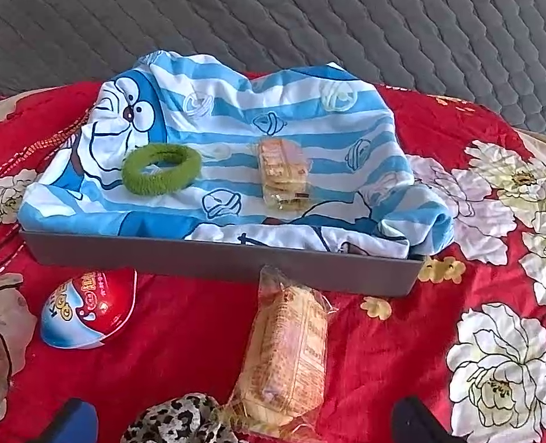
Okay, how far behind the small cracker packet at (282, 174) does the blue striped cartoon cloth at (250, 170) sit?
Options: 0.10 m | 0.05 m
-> 0.05 m
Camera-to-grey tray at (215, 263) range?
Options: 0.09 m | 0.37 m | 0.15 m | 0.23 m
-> 0.23 m
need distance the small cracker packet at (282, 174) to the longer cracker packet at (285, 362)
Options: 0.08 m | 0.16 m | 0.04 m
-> 0.16 m
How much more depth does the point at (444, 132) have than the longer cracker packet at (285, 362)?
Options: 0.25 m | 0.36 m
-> 0.25 m
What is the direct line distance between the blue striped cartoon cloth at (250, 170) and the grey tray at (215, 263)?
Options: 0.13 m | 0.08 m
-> 0.13 m
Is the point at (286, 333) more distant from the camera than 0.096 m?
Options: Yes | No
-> Yes
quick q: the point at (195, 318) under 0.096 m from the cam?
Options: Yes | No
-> No
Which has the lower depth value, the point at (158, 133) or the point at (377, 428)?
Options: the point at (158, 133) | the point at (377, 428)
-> the point at (377, 428)
